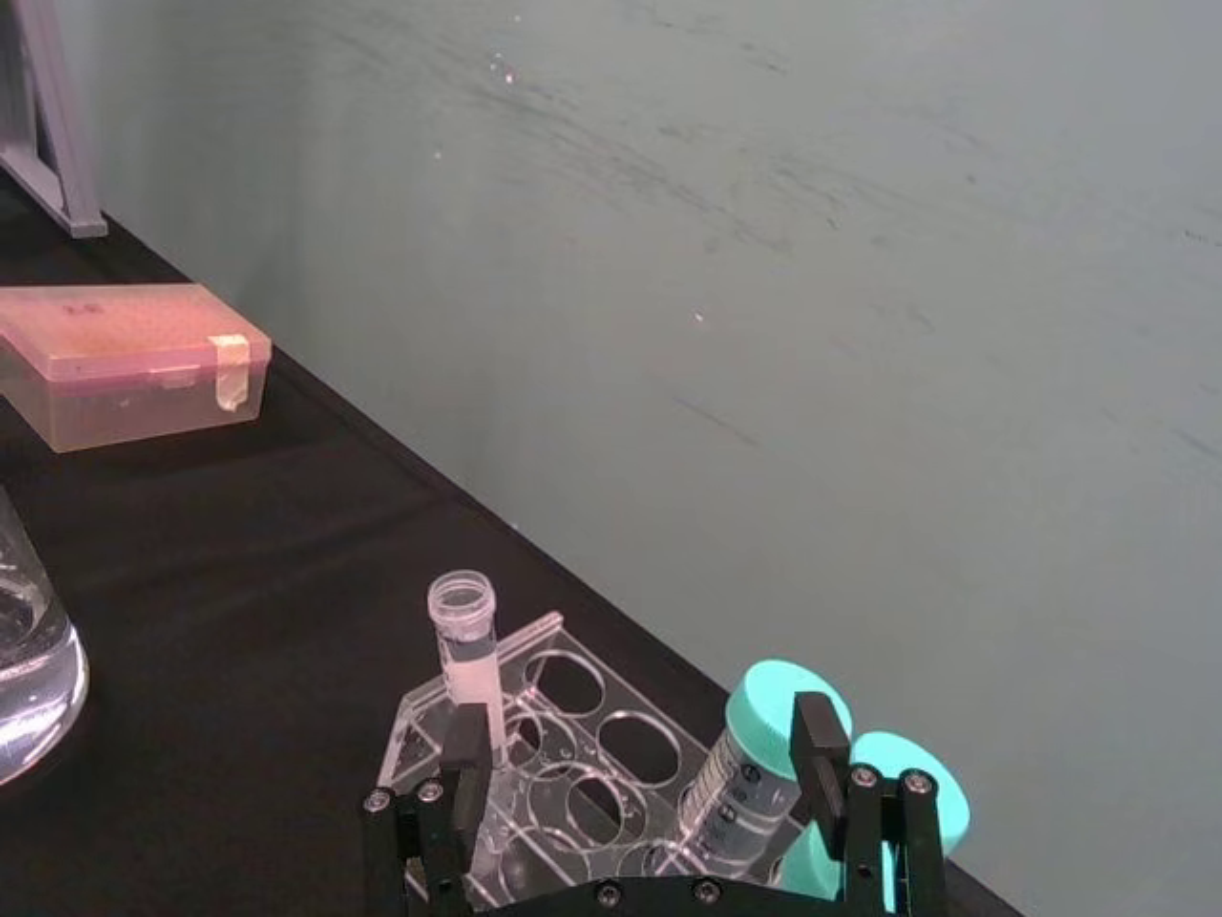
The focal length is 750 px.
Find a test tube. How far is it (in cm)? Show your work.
Position in the image: (461, 597)
Edges: (444, 671), (497, 667)
Size in pixels = sqrt((497 - 444)^2 + (671 - 667)^2) = 53 px
Real size ≈ 1.5 cm
Distance from the camera = focal length * real size / size in pixels = 750 * 1.5 / 53 = 21.2 cm
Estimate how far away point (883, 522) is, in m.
0.696
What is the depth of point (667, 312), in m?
0.771
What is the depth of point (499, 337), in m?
0.902
